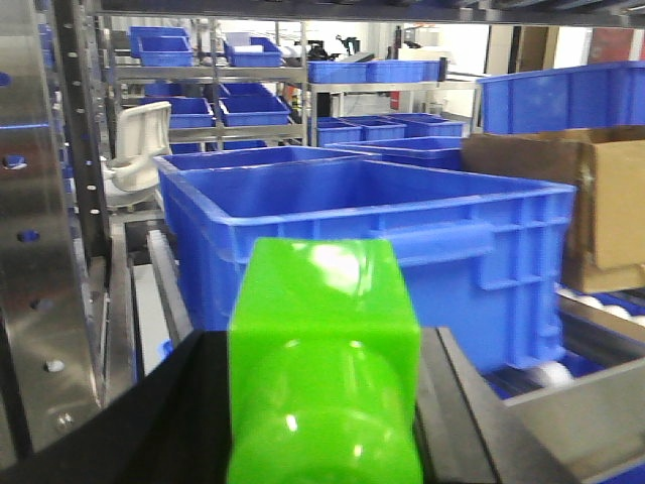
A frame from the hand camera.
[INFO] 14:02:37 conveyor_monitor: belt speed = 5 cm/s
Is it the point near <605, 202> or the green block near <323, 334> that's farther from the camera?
the point near <605, 202>

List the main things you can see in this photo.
Blue bins, metal shelves, cardboard, a bright green object, dark gripper fingers

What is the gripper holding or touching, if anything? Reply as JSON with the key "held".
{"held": "bright green object"}

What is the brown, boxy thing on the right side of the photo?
It looks like a cardboard box.

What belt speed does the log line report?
The log line reports a belt speed of 5 cm/s.

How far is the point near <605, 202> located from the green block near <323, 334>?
0.628 m

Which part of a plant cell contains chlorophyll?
The chloroplast

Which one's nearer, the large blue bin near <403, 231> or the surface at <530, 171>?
the large blue bin near <403, 231>

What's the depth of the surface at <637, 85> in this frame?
0.954 m

